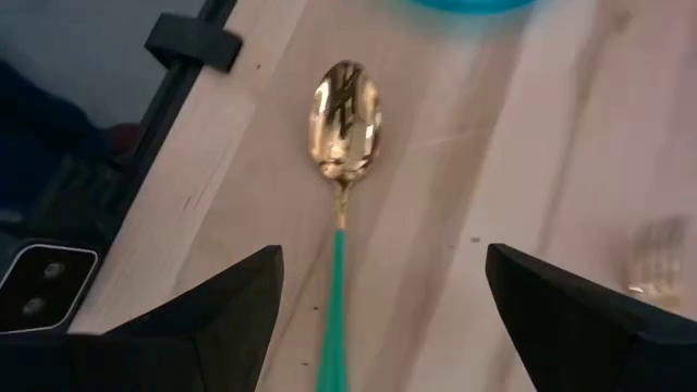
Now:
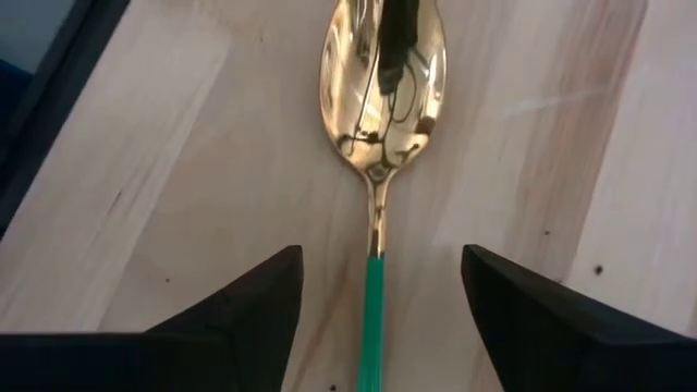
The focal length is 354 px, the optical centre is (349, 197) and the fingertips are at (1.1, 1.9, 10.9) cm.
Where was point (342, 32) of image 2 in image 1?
[321, 102]
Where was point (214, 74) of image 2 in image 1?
[245, 126]
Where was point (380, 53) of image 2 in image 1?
[341, 118]
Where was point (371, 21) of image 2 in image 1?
[337, 97]
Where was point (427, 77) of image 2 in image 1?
[369, 128]
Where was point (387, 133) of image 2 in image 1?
[345, 159]
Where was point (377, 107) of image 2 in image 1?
[340, 146]
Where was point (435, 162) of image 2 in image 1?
[378, 176]
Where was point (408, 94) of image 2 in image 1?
[359, 138]
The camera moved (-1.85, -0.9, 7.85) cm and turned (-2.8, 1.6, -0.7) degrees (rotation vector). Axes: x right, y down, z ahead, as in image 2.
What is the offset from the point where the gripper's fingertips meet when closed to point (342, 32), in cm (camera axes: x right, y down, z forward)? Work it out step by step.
Match in image 1: (321, 102)
Lens distortion: small
Corrected for the turn = (321, 102) rotated by (2.8, -1.6, 0.7) degrees = (312, 83)
Parallax in y = 83 - 32 = 51 px
Pixels from centre = 83 - 197 = -114 px
Depth = (focal length * move down - pixels from centre * move ahead) / parallax = (354 * (-0.9) - (-114) * 7.85) / 51 = (-318.6 - (-894.9)) / 51 = 576.3 / 51 = 11.3 cm
Right of the camera = (x - centre x) * depth / focal length = (342 - 349) * 11.3 / 354 = -0.2 cm
Down from the camera = (y - centre y) * depth / focal length = (32 - 197) * 11.3 / 354 = -5.3 cm
Offset = (right, down, depth) - fingertips = (-0.2, -5.3, 11.3) - (1.1, 1.9, 10.9) = (-1.3, -7.2, 0.4) cm
Would closing now pinch that exact spot? no
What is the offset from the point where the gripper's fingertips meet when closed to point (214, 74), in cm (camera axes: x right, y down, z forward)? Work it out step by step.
Match in image 1: (245, 126)
Lens distortion: small
Corrected for the turn = (245, 126) rotated by (2.8, -1.6, 0.7) degrees = (234, 106)
Parallax in y = 106 - 74 = 32 px
Pixels from centre = 106 - 197 = -91 px
Depth = (focal length * move down - pixels from centre * move ahead) / parallax = (354 * (-0.9) - (-91) * 7.85) / 32 = (-318.6 - (-714.35)) / 32 = 395.75 / 32 = 12.4 cm
Right of the camera = (x - centre x) * depth / focal length = (214 - 349) * 12.4 / 354 = -4.7 cm
Down from the camera = (y - centre y) * depth / focal length = (74 - 197) * 12.4 / 354 = -4.3 cm
Offset = (right, down, depth) - fingertips = (-4.7, -4.3, 12.4) - (1.1, 1.9, 10.9) = (-5.8, -6.2, 1.5) cm
Would closing now pinch that exact spot? no
